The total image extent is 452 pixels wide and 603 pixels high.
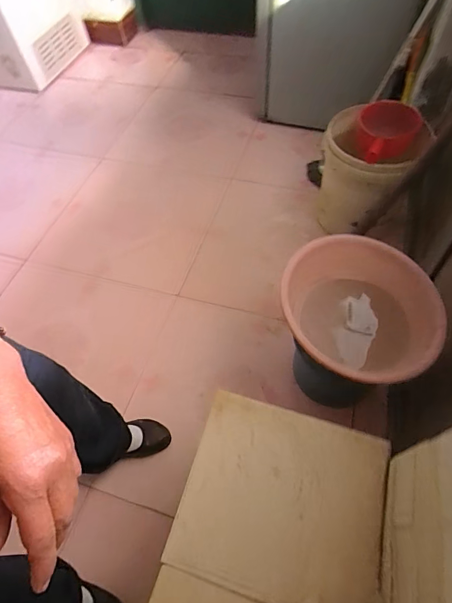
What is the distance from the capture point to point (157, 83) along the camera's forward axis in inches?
78.80

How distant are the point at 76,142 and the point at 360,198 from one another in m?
1.299

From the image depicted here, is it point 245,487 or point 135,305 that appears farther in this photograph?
point 135,305

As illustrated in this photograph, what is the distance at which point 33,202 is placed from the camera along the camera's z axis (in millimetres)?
1602

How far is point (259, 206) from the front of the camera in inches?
59.66

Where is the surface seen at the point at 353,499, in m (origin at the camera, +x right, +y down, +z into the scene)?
(0.191, 0.297, 0.564)

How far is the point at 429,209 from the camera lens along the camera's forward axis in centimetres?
105.5

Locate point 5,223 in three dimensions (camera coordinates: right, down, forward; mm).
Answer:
(-900, -319, 1538)

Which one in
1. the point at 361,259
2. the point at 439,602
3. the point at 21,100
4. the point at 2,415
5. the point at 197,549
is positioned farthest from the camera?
the point at 21,100

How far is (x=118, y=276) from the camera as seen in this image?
1.314 m

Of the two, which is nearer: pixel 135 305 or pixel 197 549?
pixel 197 549

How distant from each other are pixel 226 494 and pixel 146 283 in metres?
0.829

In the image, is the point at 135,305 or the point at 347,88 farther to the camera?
the point at 347,88

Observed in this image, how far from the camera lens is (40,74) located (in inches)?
77.03

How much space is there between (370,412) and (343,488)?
0.496m

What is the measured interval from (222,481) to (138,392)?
1.858ft

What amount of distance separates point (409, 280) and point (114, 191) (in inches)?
48.42

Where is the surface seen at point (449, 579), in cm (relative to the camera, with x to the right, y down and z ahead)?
(21.4, 26.7, 35.9)

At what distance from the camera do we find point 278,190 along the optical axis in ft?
5.028

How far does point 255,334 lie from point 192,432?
0.348 meters

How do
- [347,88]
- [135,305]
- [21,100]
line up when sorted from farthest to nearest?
1. [21,100]
2. [347,88]
3. [135,305]

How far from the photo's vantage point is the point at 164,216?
1.497 metres

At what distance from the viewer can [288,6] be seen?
158.4 cm
